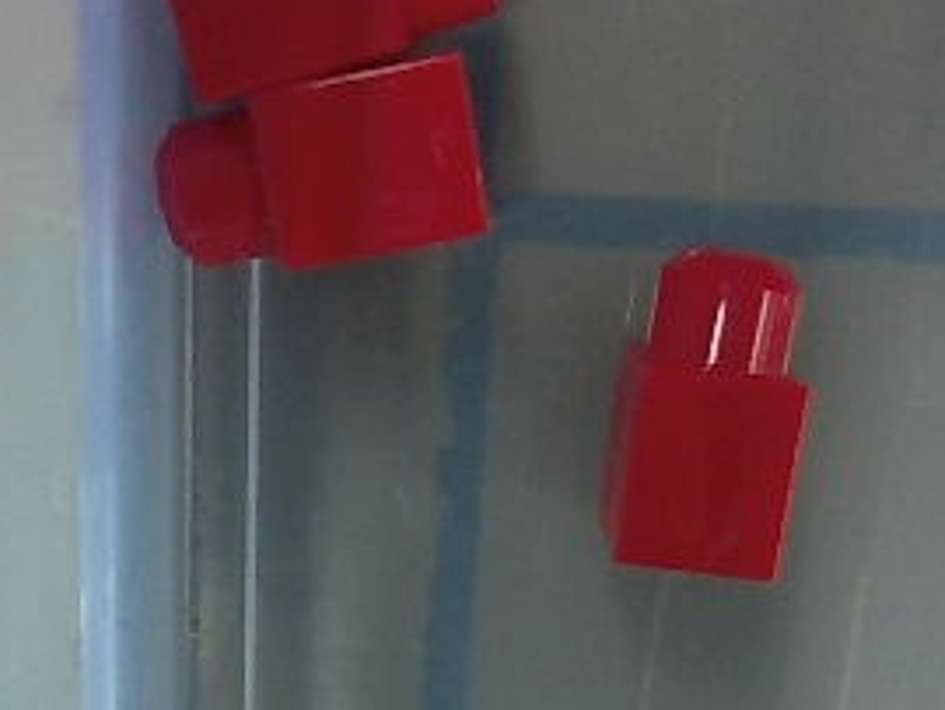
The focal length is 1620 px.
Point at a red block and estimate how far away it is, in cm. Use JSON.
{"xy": [708, 410], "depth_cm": 27.8}
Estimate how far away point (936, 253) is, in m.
0.31
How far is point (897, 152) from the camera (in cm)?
30.3
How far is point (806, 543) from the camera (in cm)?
32.4
